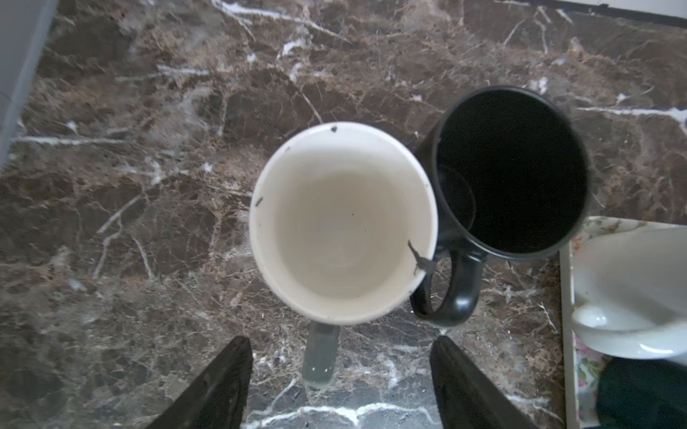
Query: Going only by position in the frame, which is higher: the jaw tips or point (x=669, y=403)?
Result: The jaw tips
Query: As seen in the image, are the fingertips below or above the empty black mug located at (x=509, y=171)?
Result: Below
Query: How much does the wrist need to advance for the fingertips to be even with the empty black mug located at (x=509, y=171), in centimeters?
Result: Approx. 8.6 cm
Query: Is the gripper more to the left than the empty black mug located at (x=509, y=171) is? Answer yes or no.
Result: Yes
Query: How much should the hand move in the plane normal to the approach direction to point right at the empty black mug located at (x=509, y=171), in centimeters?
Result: Right 10.9 cm, up 4.2 cm
